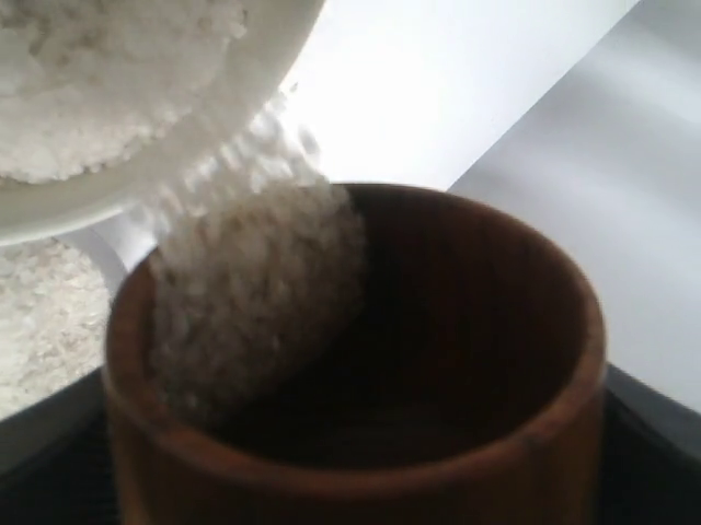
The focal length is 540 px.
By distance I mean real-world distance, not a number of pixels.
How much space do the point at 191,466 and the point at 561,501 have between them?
0.05 metres

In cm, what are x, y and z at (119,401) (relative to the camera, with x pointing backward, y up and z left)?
(-6.9, -2.0, 2.9)

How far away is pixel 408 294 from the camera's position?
119 millimetres

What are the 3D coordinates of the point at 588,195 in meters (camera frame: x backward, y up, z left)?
(-0.588, 0.050, -0.258)

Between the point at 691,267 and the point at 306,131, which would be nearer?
the point at 306,131

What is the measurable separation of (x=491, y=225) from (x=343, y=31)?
0.17 meters

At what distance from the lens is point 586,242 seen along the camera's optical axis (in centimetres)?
57.5

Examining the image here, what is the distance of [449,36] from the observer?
1.049ft

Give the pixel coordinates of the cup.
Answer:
[362, 481]

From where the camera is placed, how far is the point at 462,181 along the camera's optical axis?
630 millimetres

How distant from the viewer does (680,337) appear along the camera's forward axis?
52.5cm

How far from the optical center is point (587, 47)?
540 millimetres

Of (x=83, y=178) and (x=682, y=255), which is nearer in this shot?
(x=83, y=178)

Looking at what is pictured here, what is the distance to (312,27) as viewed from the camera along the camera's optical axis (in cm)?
14.2

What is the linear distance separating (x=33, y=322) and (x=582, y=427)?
0.540ft

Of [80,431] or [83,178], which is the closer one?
[80,431]

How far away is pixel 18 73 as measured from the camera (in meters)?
0.11

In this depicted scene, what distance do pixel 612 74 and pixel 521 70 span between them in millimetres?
220
